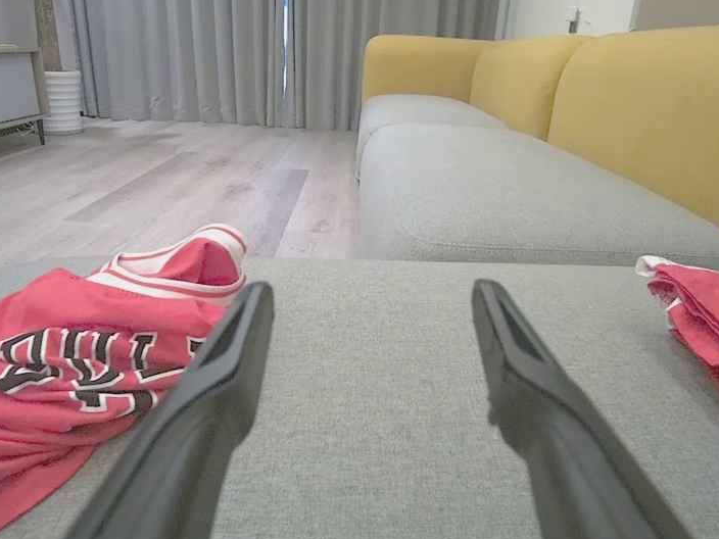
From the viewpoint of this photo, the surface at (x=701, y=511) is 0.2 m away.
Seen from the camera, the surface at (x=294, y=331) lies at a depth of 0.4 m.
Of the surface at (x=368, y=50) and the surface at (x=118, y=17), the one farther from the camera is the surface at (x=118, y=17).
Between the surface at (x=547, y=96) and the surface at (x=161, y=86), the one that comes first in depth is the surface at (x=547, y=96).
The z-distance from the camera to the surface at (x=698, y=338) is 0.3 m.
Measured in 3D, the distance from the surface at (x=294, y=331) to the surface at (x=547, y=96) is 1.6 m.
